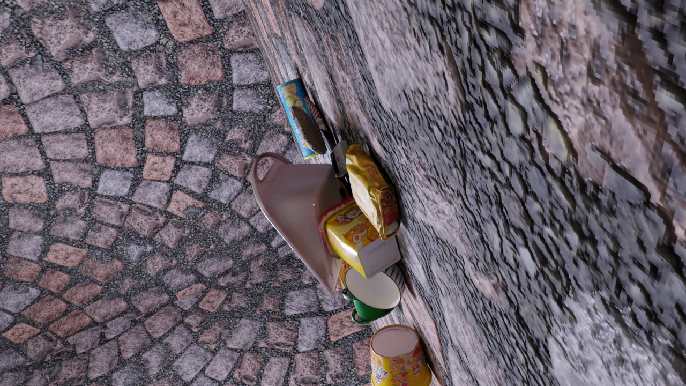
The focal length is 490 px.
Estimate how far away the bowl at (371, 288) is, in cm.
95.3
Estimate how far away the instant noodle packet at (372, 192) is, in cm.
75.2
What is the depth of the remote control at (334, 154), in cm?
111.4
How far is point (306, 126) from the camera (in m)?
1.153
